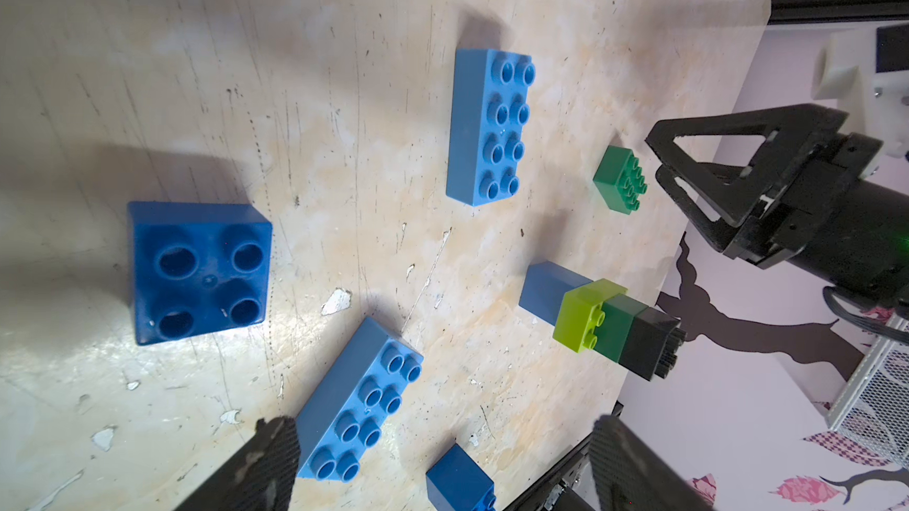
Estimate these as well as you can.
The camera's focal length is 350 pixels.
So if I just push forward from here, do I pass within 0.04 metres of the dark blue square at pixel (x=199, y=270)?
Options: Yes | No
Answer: No
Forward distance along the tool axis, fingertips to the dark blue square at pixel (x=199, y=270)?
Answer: 0.017 metres
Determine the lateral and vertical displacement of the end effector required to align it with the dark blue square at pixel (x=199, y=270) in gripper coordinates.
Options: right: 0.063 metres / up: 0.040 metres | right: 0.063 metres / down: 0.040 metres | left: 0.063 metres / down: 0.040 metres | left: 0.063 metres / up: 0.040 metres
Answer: left: 0.063 metres / up: 0.040 metres
